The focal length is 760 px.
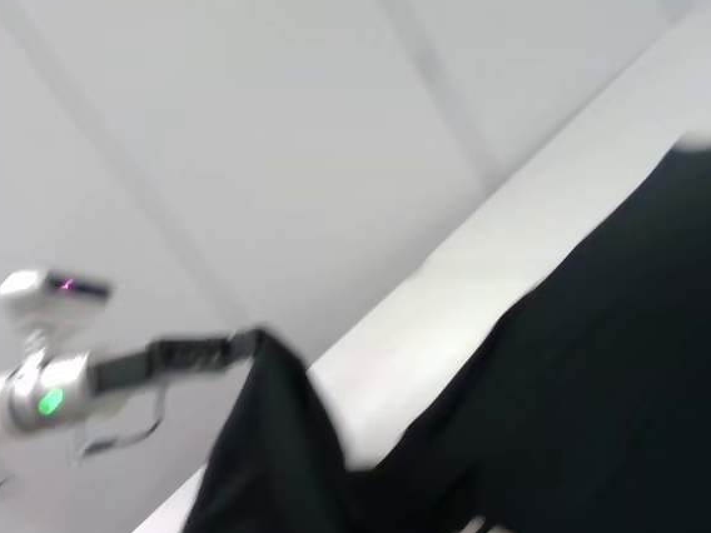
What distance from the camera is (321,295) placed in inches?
40.88

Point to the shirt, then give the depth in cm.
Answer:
(571, 383), 55.7 cm

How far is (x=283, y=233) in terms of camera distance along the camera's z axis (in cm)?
100.6

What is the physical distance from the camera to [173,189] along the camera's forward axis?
3.142 ft

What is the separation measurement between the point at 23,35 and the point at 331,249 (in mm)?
449

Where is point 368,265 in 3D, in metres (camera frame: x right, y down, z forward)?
(0.018, -0.001, 1.047)

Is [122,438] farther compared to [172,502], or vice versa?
[122,438]

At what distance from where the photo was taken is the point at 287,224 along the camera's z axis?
1.006 metres

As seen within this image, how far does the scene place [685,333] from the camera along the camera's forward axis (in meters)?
0.526

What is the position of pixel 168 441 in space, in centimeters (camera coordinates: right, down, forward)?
(-25.4, 23.7, 103.3)

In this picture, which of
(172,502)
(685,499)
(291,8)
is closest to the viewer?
(685,499)

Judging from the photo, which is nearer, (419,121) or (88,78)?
(88,78)

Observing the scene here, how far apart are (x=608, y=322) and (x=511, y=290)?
0.548 feet

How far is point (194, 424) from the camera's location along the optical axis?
103.9 cm

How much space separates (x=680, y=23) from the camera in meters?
1.145

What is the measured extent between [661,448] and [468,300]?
355mm

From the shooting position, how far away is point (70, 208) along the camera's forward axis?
93.2 cm

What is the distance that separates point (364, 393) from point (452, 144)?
1.417ft
